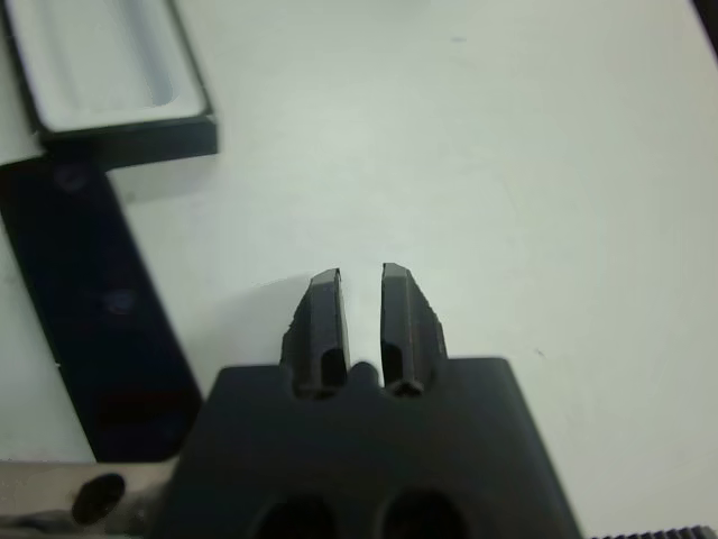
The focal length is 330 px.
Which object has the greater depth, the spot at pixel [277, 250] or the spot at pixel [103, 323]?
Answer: spot at pixel [277, 250]
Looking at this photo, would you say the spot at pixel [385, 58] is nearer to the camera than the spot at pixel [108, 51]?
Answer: No.
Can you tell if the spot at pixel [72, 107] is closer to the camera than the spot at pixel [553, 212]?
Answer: Yes.
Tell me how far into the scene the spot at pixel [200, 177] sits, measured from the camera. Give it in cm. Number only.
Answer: 12.0
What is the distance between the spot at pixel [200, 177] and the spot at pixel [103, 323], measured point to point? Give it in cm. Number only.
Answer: 5.8
